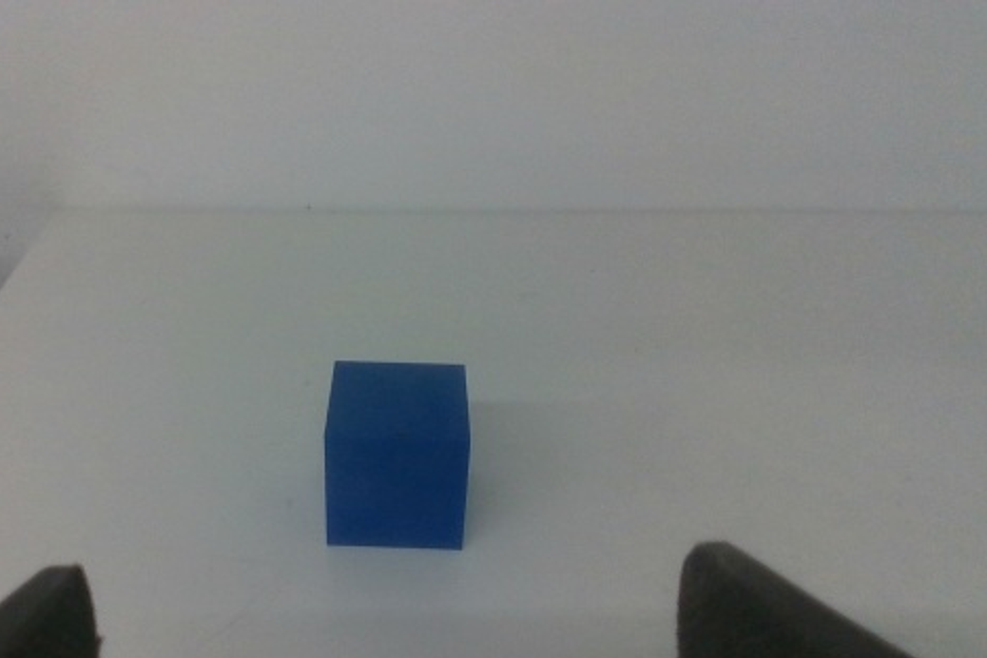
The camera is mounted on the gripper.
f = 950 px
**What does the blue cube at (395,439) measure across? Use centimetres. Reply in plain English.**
To fit around the blue cube at (395,439), the fingers should spread 4.9 cm.

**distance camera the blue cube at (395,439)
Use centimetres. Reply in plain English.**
The z-distance from the camera to the blue cube at (395,439) is 32.4 cm.

